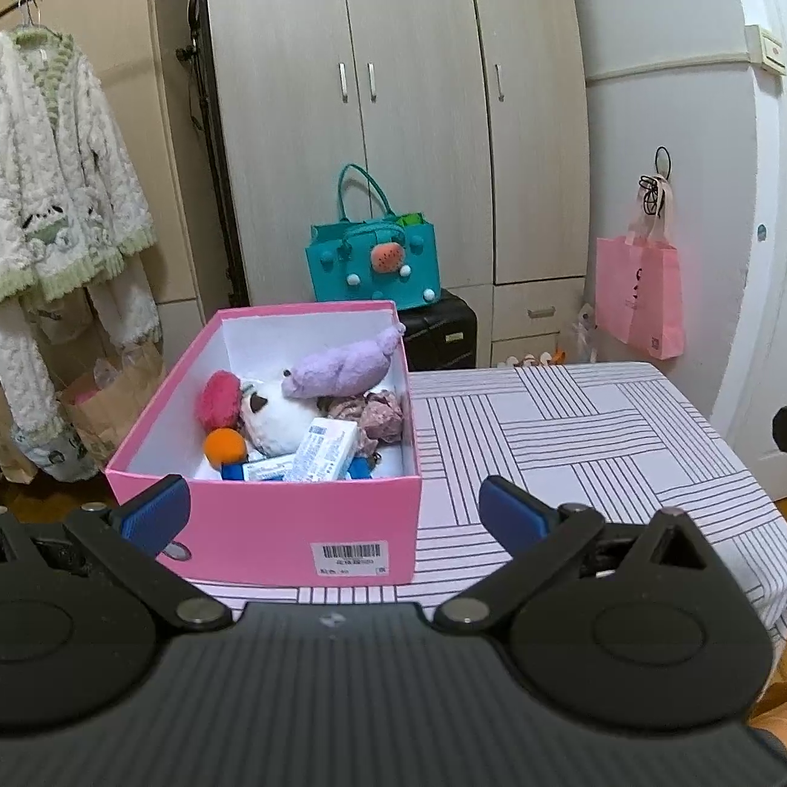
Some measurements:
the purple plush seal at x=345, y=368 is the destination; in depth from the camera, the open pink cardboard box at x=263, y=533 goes farther
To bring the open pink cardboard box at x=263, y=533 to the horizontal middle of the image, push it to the right.
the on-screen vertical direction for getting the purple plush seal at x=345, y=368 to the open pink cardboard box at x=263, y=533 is down
